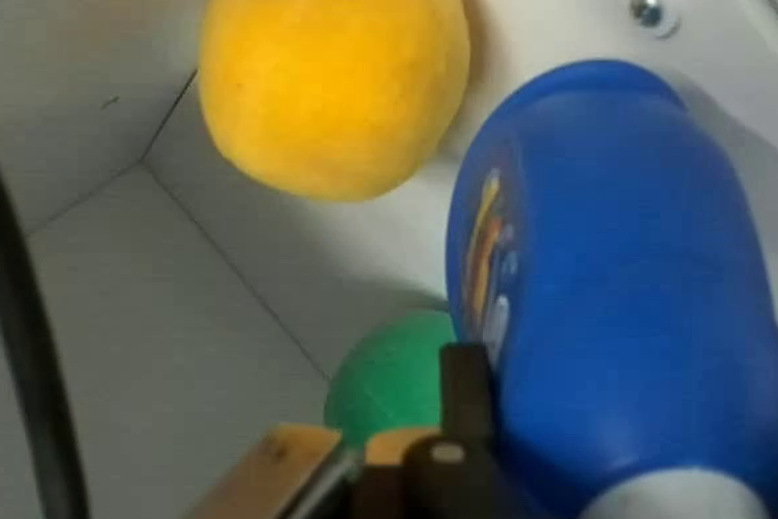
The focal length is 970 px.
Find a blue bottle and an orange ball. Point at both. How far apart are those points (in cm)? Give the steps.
Blue bottle: pixel (621, 266), depth ≈ 14.4 cm
Orange ball: pixel (334, 57), depth ≈ 21.8 cm
Difference in the image plane ≈ 7.2 cm
Depth difference = 21.8 - 14.4 = 7.4 cm
Straight-line distance = √(difference in the image plane² + depth difference²) = √(7.2² + 7.4²) = 10.3 cm
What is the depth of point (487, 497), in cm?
11.2
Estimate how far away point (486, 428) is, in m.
0.14
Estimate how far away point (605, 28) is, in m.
0.21
